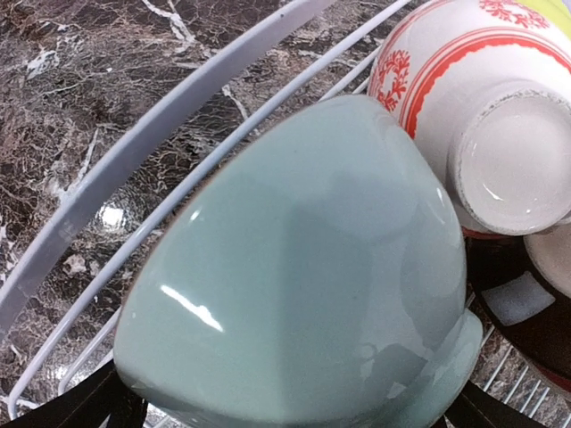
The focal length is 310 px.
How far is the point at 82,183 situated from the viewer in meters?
0.15

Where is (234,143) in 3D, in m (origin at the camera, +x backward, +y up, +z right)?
(-0.171, 0.041, -0.025)

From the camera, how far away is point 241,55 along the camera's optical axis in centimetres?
17.8

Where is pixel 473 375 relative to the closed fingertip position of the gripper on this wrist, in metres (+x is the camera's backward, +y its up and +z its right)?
(-0.074, -0.064, 0.141)

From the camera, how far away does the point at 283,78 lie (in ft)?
0.59

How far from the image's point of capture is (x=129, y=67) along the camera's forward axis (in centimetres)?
17.1

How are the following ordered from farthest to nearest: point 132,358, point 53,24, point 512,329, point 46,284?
1. point 53,24
2. point 46,284
3. point 512,329
4. point 132,358

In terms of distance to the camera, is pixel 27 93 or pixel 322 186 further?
pixel 27 93

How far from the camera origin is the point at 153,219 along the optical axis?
6.29 inches

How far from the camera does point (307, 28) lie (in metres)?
0.19

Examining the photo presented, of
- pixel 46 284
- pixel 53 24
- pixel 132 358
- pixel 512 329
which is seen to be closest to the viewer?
pixel 132 358

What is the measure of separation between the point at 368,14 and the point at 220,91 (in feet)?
0.45

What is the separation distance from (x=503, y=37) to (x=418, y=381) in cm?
10.1

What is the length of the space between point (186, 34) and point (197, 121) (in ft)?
0.23

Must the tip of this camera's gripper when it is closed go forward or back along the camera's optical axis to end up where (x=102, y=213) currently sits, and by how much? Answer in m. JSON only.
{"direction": "forward", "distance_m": 0.063}

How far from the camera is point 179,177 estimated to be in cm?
16.5

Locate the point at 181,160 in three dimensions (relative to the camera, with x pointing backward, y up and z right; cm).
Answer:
(-16.6, 3.1, -5.4)

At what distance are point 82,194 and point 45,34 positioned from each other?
0.15m

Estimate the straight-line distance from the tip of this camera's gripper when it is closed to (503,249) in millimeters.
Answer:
118

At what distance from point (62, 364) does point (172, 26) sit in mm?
235

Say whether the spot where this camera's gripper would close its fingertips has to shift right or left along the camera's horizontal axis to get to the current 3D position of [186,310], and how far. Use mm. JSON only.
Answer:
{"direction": "left", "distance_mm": 18}

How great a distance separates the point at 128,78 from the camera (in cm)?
17.0

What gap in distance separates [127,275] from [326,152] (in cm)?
14.0

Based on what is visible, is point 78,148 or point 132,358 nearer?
point 132,358

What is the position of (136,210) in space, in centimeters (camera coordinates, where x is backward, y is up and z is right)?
(-15.9, 0.2, -7.9)

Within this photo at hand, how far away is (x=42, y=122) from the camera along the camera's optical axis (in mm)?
159

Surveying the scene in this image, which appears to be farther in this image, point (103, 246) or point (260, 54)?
point (260, 54)
